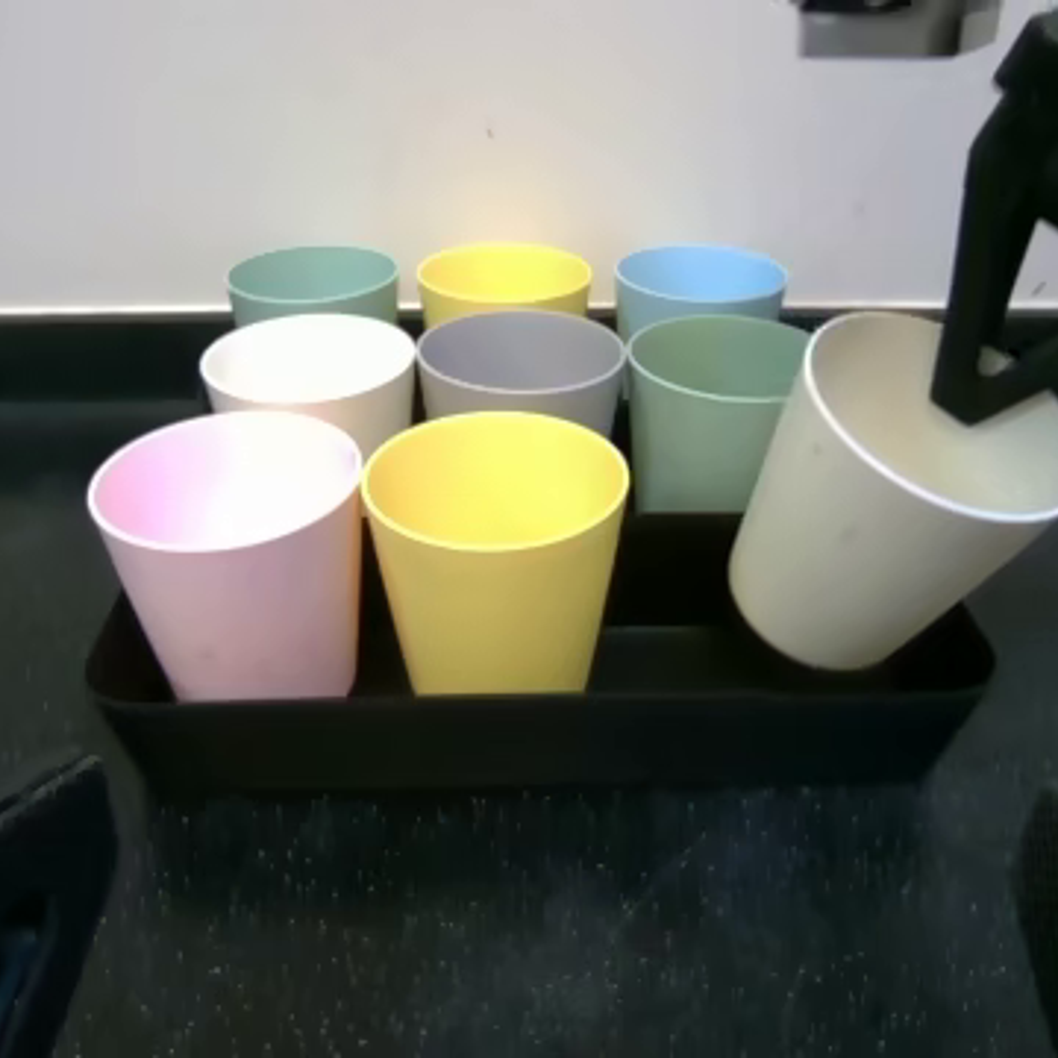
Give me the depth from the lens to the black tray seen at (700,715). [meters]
0.266 meters
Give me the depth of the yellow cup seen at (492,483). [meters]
0.305 meters
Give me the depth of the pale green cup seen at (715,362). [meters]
0.368 meters
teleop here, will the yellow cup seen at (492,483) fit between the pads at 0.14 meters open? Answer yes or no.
yes
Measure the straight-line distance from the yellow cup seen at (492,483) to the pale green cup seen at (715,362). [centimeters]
11.7 centimeters
